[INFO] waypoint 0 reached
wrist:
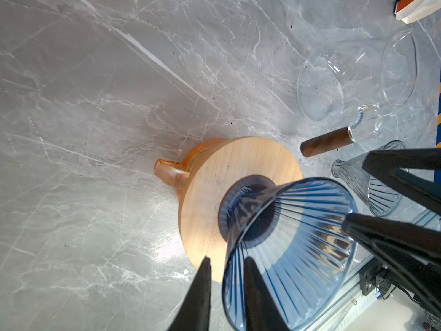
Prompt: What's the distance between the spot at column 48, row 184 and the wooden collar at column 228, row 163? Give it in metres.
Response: ~0.177 m

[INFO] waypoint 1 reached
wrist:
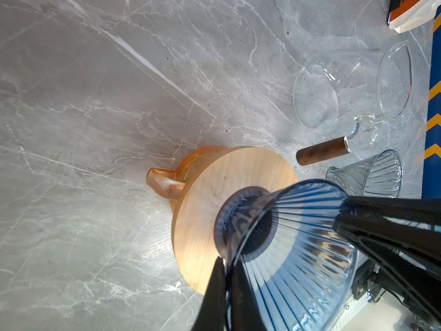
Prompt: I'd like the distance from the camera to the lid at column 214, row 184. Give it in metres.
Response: 0.132 m.

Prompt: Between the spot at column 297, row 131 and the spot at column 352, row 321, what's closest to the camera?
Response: It's the spot at column 297, row 131.

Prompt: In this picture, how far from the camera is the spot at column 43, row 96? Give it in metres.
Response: The camera is 0.166 m from the spot at column 43, row 96.

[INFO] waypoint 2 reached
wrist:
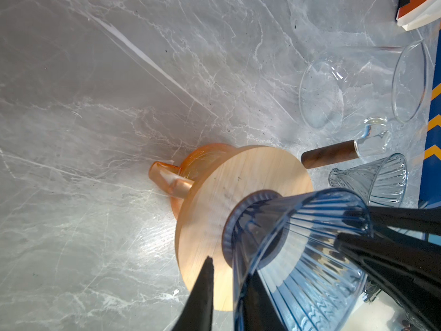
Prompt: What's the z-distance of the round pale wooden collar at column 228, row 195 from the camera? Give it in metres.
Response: Roughly 0.121 m.

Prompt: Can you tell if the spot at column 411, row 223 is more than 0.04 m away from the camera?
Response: Yes

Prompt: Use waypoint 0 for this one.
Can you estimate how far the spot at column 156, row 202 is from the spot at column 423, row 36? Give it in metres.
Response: It's about 0.631 m.

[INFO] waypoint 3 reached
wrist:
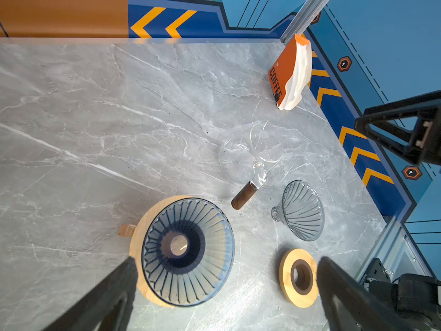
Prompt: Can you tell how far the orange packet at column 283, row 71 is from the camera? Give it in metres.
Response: Depth: 0.515 m.

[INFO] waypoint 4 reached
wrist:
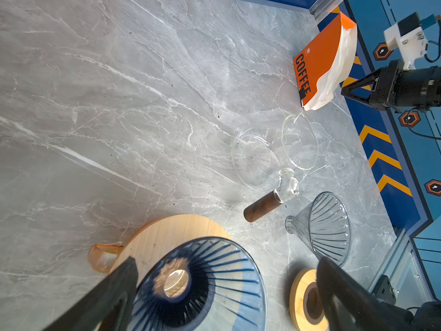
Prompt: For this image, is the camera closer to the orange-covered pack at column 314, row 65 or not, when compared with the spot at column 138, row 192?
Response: No

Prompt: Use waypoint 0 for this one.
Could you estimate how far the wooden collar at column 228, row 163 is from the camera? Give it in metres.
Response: Close to 0.142 m.

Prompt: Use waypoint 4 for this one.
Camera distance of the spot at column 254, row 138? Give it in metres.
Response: Depth: 0.360 m.

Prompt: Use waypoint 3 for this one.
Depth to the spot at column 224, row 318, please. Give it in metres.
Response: Its depth is about 0.323 m.

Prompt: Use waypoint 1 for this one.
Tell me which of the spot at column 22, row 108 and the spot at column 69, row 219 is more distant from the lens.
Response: Farther: the spot at column 69, row 219

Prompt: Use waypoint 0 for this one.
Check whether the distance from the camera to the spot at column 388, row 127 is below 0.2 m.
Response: No

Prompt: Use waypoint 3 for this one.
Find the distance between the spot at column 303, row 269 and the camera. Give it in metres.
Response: 0.393 m.

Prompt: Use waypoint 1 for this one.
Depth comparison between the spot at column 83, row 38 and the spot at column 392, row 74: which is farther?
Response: The spot at column 392, row 74 is deeper.

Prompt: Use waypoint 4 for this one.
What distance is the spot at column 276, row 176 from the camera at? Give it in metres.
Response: 0.369 m from the camera.

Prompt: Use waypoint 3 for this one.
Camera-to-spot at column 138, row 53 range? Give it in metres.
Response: About 0.417 m.

